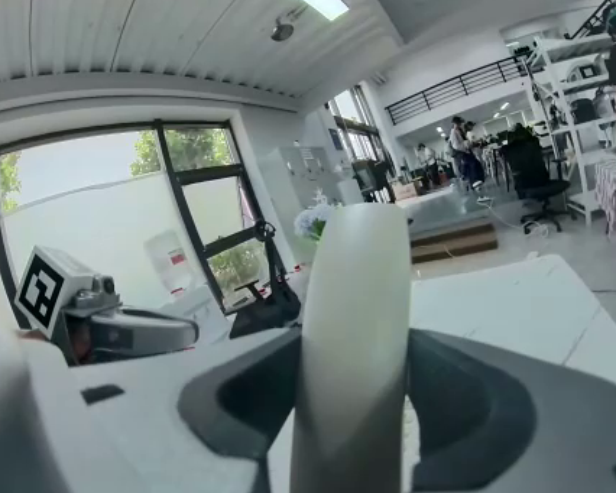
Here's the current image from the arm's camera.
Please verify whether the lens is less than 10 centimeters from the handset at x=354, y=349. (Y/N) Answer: Y
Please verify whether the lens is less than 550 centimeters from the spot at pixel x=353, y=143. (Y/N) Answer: Y
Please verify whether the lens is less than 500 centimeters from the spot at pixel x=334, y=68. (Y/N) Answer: Y
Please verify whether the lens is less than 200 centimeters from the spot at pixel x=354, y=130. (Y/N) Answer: N
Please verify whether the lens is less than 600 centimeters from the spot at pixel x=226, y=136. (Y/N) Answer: Y
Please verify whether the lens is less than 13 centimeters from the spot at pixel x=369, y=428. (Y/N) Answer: Y
